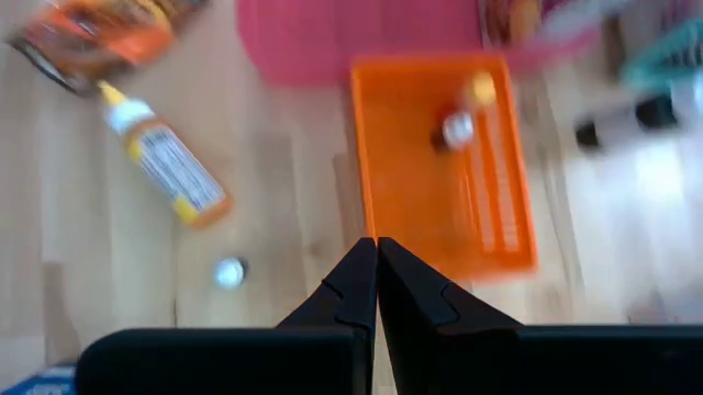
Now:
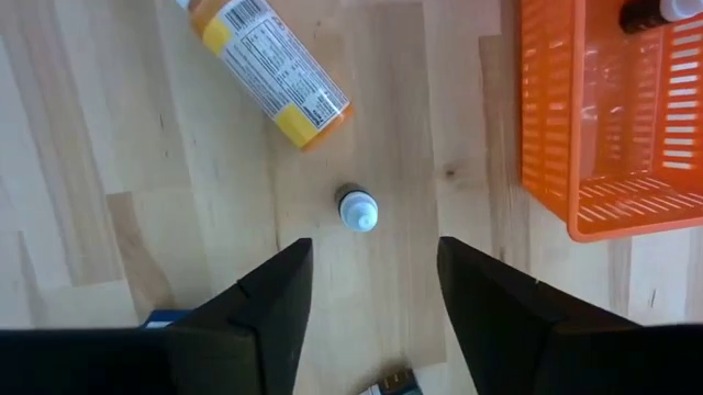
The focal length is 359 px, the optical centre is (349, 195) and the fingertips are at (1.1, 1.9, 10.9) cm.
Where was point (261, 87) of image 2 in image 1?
[162, 184]
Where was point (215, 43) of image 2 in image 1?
[135, 156]
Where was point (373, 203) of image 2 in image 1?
[251, 270]
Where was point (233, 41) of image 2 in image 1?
[145, 155]
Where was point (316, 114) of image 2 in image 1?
[197, 202]
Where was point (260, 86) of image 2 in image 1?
[161, 183]
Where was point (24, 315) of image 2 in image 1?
out of view
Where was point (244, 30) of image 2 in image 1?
[152, 148]
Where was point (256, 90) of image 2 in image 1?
[159, 186]
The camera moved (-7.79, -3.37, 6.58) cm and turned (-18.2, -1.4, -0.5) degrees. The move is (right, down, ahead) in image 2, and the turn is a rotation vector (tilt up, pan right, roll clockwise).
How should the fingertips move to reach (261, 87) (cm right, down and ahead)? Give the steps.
Same point in image 1: (162, 184)
Lens distortion: small
Corrected for the turn = (162, 184) rotated by (18.2, 1.4, 0.5) degrees = (162, 64)
Parallax in x = 162 − 261 = -99 px
Pixels from centre = 162 − 349 = -187 px
Depth = (focal length × move right − pixels from centre × move ahead) ÷ parallax = (359 × (-7.79) − (-187) × 6.58) ÷ (-99) = (-2796.61 − (-1230.46)) ÷ (-99) = -1566.15 ÷ (-99) = 15.8 cm
Right of the camera = (x − centre x) × depth ÷ focal length = (261 − 349) × 15.8 ÷ 359 = -3.9 cm
Down from the camera = (y − centre y) × depth ÷ focal length = (87 − 195) × 15.8 ÷ 359 = -4.8 cm
From the fingertips = (right, down, depth) − fingertips = (-3.9, -4.8, 15.8) − (1.1, 1.9, 10.9) = (-5.0, -6.7, 4.9) cm
Between the fingers? no
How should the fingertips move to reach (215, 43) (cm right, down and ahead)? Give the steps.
Same point in image 1: (135, 156)
Lens distortion: small
Corrected for the turn = (135, 156) rotated by (18.2, 1.4, 0.5) degrees = (129, 32)
Parallax in x = 129 − 215 = -86 px
Pixels from centre = 129 − 349 = -220 px
Depth = (focal length × move right − pixels from centre × move ahead) ÷ parallax = (359 × (-7.79) − (-220) × 6.58) ÷ (-86) = (-2796.61 − (-1447.6)) ÷ (-86) = -1349.01 ÷ (-86) = 15.7 cm
Right of the camera = (x − centre x) × depth ÷ focal length = (215 − 349) × 15.7 ÷ 359 = -5.9 cm
Down from the camera = (y − centre y) × depth ÷ focal length = (43 − 195) × 15.7 ÷ 359 = -6.6 cm
From the fingertips = (right, down, depth) − fingertips = (-5.9, -6.6, 15.7) − (1.1, 1.9, 10.9) = (-7.0, -8.5, 4.8) cm
Between the fingers? no
